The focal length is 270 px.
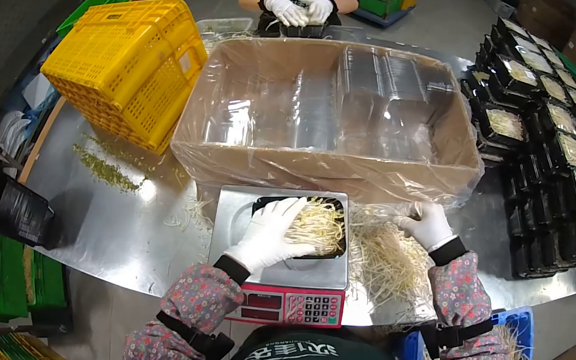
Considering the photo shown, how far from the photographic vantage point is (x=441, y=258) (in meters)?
0.383

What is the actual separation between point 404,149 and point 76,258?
109.1cm

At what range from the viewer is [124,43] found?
531 millimetres

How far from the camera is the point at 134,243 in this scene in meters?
0.675

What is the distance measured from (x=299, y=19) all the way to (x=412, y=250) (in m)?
0.790

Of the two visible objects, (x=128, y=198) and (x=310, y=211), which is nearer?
(x=310, y=211)

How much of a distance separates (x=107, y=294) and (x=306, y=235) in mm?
1546

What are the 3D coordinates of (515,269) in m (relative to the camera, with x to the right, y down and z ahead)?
(0.693, 0.272, 0.579)

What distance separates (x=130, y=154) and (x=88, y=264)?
15.47 inches

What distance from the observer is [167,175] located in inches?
30.18

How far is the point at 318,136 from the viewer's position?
0.777 m

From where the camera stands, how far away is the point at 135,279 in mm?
622

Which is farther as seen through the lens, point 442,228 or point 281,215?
point 281,215

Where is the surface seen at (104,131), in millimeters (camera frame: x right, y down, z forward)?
(-711, -189, 860)

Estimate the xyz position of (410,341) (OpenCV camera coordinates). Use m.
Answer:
(0.293, 0.393, 0.524)

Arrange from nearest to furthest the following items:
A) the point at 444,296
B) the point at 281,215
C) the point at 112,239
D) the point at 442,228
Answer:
1. the point at 444,296
2. the point at 442,228
3. the point at 281,215
4. the point at 112,239

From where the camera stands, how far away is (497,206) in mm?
685

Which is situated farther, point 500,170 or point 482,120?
point 500,170

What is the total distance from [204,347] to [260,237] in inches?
8.35

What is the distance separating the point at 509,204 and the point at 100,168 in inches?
54.77

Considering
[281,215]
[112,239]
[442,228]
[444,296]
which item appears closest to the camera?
[444,296]

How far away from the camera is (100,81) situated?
490 mm

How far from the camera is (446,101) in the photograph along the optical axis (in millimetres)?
693
